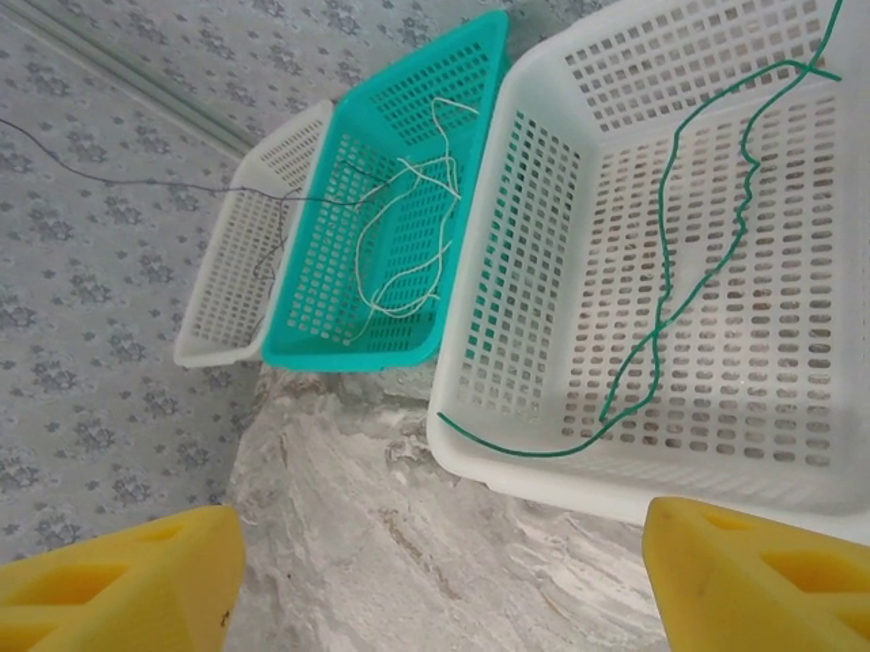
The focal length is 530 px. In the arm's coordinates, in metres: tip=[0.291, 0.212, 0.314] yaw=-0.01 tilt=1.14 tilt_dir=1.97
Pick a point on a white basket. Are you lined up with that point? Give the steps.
White basket: at (756, 421)
Where the gripper would land if it went straight down: (804, 599)
Error right in the picture: about 0.007 m, after correcting for the viewing angle (in raw pixels, the point is left of the landing spot)
Error up in the picture: about 0.097 m
Picture right, in the arm's axes = (cos(yaw), sin(yaw)) = (cos(-0.01), sin(-0.01)) = (1.000, -0.010)
Picture up, in the arm's axes = (-sin(yaw), cos(yaw)) = (0.010, 1.000)
Move = error right * picture right + error up * picture up = 0.007 * (1.000, -0.010) + 0.097 * (0.010, 1.000) = (0.008, 0.097) m
Goal = tip + move = (0.291, 0.212) + (0.008, 0.097) = (0.299, 0.309) m
Distance to move = sqrt(0.008^2 + 0.097^2) = 0.097 m
Lined up (within 0.02 m)? 0.097 >= 0.02, so no
